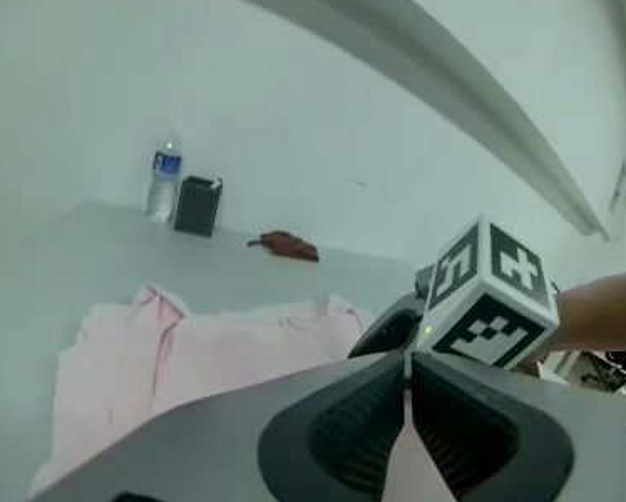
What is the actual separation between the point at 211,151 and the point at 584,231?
2.890 metres

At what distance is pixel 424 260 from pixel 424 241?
0.285ft

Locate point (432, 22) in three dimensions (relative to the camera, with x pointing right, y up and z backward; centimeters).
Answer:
(26.7, 61.8, -47.0)

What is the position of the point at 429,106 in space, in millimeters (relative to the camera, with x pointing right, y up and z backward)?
(363, 497, -708)

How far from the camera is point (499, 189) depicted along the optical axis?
94.0cm

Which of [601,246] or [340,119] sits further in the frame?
[601,246]

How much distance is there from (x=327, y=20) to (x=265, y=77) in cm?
23.5

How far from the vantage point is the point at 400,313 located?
24.2 centimetres

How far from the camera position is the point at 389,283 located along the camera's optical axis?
67.9 cm

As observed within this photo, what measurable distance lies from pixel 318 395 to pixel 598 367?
3.472 m

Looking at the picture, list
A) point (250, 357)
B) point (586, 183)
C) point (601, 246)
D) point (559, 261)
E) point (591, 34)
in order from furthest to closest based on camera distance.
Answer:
1. point (601, 246)
2. point (559, 261)
3. point (586, 183)
4. point (591, 34)
5. point (250, 357)

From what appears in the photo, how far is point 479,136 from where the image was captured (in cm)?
80.0

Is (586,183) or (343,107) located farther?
(586,183)

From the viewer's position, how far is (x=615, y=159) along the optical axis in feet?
3.315

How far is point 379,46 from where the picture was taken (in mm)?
600

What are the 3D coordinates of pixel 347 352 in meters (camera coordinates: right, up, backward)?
(0.043, -0.145, -0.351)

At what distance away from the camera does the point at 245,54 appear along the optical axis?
55.5cm

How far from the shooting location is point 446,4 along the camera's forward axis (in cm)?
44.2

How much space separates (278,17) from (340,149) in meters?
0.400

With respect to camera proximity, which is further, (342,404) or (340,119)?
(340,119)

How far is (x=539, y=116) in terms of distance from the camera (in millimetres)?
654

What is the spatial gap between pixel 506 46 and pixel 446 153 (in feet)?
1.473

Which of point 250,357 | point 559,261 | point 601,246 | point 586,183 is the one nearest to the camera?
point 250,357
